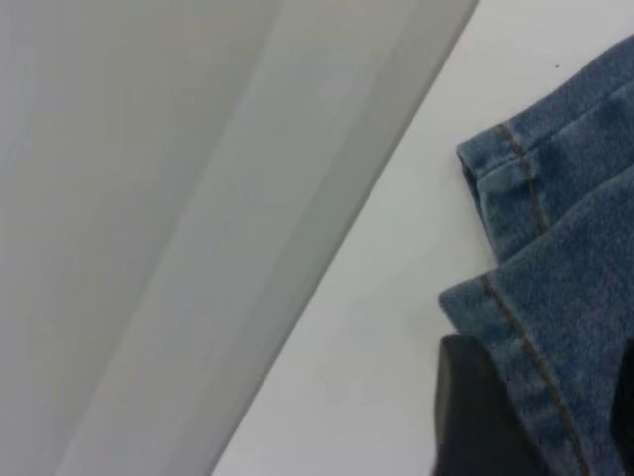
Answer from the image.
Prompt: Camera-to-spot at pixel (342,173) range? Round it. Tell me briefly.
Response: Approximately 28 centimetres.

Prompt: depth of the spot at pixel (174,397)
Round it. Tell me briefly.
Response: The camera is 31 centimetres from the spot at pixel (174,397).

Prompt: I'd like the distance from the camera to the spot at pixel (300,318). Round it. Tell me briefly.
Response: Maybe 27 centimetres.

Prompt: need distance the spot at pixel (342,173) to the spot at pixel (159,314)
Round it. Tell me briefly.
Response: Roughly 12 centimetres in a straight line.

